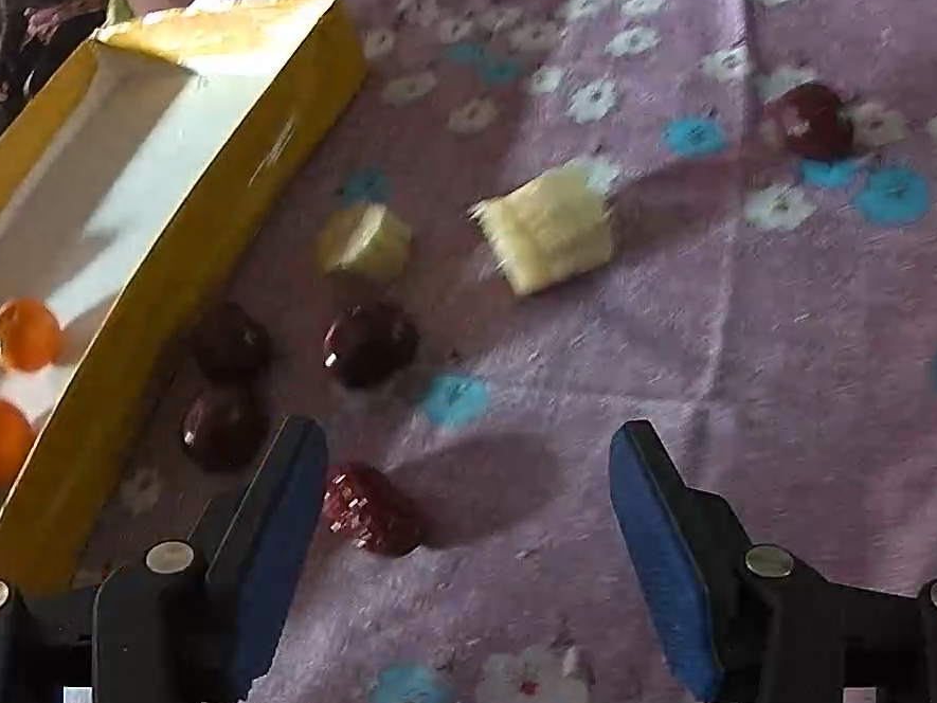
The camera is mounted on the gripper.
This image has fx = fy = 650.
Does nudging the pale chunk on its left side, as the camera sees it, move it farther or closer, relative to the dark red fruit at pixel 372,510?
farther
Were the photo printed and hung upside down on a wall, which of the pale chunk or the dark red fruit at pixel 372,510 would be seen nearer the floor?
the pale chunk
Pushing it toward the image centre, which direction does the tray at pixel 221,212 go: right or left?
right
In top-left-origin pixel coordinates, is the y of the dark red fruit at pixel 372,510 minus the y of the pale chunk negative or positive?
positive
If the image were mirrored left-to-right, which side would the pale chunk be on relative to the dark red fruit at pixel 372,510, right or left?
left
